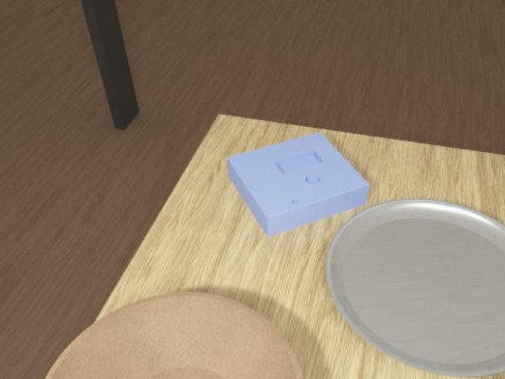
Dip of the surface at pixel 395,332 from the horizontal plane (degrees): 0°
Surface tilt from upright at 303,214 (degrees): 0°
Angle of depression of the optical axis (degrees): 41°
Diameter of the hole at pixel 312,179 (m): 0.019 m
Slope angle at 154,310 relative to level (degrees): 56°
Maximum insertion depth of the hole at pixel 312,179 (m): 0.007 m
